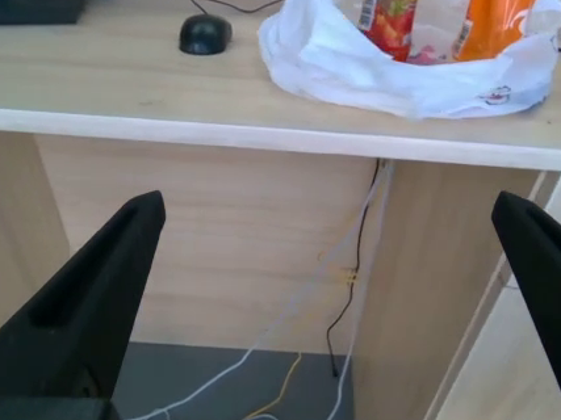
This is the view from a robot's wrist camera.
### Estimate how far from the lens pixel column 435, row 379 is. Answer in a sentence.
The camera's distance to pixel column 435, row 379 comes out to 57.3 cm.

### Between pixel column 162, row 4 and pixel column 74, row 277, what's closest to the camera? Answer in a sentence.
Weighing pixel column 162, row 4 against pixel column 74, row 277 for camera distance, the nearer is pixel column 74, row 277.

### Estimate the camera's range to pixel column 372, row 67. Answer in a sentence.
Looking through the camera, pixel column 372, row 67 is about 29.9 cm away.

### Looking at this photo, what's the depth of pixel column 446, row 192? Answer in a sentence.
From the lens, pixel column 446, row 192 is about 57.9 cm away.

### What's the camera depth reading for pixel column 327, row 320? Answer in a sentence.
The z-distance from the camera to pixel column 327, row 320 is 117.6 cm.

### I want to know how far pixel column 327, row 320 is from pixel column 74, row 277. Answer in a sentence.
Between pixel column 327, row 320 and pixel column 74, row 277, the distance is 113.4 cm.

